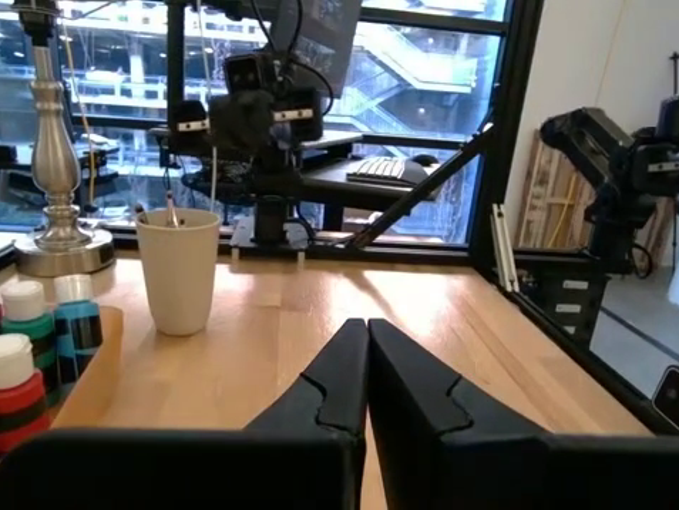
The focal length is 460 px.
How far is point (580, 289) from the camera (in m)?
0.810
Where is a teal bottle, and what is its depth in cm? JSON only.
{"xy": [26, 315], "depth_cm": 33.8}
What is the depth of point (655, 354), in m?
2.410
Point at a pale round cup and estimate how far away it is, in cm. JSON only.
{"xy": [178, 251], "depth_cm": 45.1}
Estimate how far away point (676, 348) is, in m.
2.479
